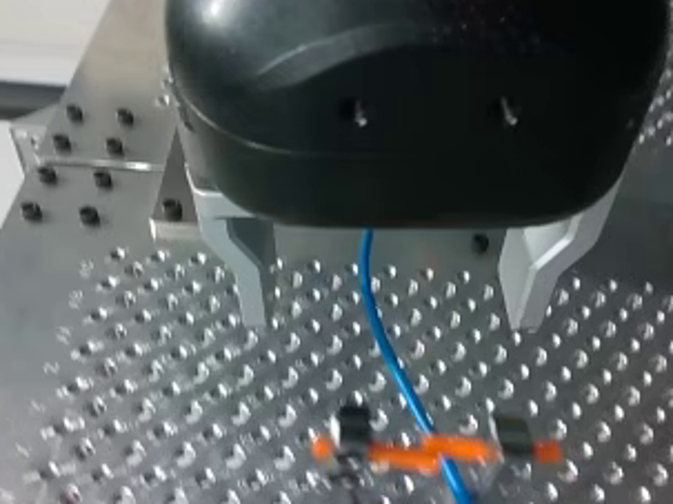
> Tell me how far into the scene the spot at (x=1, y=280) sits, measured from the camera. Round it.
33 centimeters
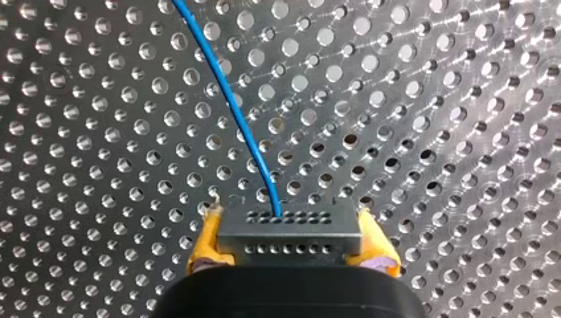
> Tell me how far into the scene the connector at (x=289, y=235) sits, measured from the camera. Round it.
11 centimeters
